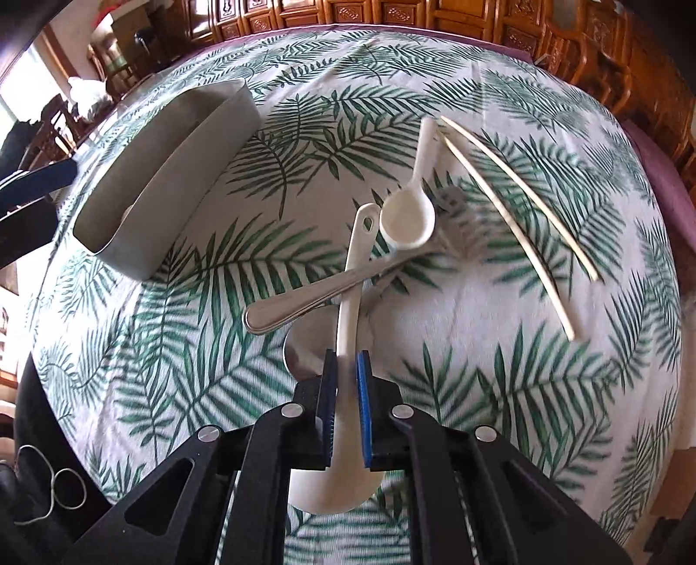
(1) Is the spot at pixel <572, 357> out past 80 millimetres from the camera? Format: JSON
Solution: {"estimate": true}
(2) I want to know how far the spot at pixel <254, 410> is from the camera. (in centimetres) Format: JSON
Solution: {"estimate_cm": 13.5}
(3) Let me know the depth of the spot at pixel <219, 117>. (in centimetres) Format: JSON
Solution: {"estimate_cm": 16.8}
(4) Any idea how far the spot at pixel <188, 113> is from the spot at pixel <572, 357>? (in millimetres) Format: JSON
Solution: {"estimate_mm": 431}
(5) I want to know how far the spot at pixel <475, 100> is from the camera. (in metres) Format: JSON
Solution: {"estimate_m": 0.213}
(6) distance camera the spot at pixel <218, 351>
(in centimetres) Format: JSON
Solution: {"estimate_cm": 14.9}
